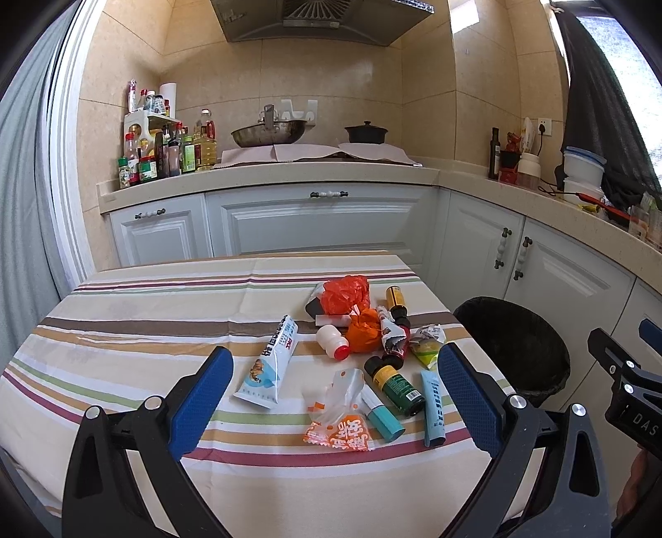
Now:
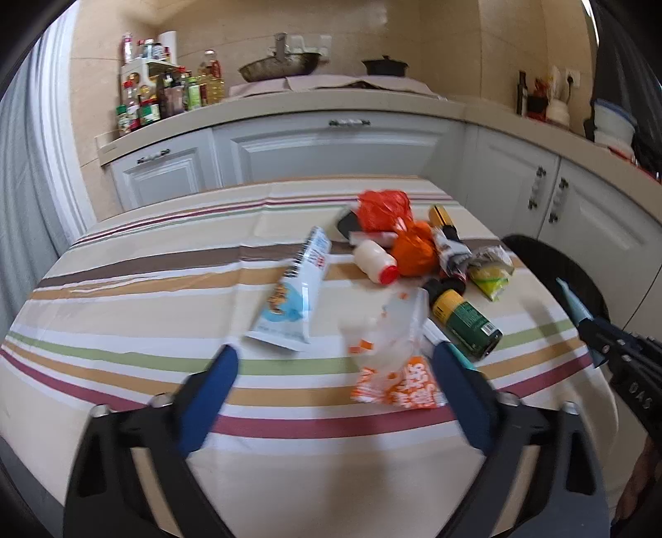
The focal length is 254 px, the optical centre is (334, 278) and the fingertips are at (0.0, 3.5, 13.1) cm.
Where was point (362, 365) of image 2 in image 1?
[313, 420]
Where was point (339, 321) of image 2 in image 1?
[302, 388]
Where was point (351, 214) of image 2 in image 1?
[316, 299]
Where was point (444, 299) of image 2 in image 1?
[380, 373]
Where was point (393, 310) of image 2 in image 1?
[337, 382]
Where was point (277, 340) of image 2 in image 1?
[255, 400]
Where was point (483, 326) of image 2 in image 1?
[408, 394]
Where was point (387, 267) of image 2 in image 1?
[340, 347]
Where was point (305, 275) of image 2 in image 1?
[276, 353]
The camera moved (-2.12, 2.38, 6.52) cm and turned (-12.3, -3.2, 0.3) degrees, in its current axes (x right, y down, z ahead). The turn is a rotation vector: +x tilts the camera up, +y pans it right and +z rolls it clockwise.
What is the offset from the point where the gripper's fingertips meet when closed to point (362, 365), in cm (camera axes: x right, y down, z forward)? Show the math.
Same point in image 1: (313, 420)
Lens distortion: too large to triangulate
Estimated depth ≈ 15.0 cm
Right of the camera ≈ 1.7 cm
Down from the camera ≈ 5.4 cm
From the fingertips = (right, down, depth) − fingertips = (1.7, 5.4, 15.0) − (0.0, 3.5, 13.1) = (1.7, 1.9, 1.9) cm
Between the fingers? no
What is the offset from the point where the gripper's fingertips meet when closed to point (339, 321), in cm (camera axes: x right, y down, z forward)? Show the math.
Same point in image 1: (302, 388)
Lens distortion: too large to triangulate
Estimated depth ≈ 17.9 cm
Right of the camera = (x − centre x) × depth ÷ focal length = (339 − 334) × 17.9 ÷ 254 = 0.4 cm
Down from the camera = (y − centre y) × depth ÷ focal length = (321 − 278) × 17.9 ÷ 254 = 3.0 cm
From the fingertips = (right, down, depth) − fingertips = (0.4, 3.0, 17.9) − (0.0, 3.5, 13.1) = (0.4, -0.5, 4.8) cm
Between the fingers? no
